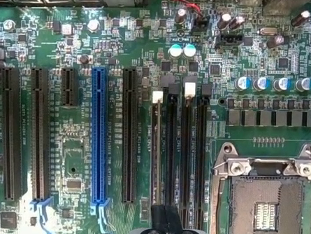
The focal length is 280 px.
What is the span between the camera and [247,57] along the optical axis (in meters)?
0.191

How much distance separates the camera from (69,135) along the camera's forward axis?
190mm

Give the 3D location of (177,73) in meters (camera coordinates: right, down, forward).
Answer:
(0.015, -0.030, 0.190)

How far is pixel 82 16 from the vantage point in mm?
188

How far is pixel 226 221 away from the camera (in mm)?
191

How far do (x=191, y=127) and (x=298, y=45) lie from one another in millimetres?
91

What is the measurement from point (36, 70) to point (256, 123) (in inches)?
5.93

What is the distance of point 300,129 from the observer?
0.192 meters

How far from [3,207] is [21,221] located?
1.6cm

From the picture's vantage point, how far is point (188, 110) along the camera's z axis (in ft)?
0.608

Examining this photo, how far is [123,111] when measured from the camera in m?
0.186

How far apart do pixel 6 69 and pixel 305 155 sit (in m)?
0.211

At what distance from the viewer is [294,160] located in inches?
7.44

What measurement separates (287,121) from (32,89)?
17.2cm

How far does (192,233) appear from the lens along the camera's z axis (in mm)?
112

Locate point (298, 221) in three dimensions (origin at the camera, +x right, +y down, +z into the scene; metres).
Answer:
(0.099, 0.072, 0.191)

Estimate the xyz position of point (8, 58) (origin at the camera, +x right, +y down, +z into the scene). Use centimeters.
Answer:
(-10.3, -4.1, 18.8)
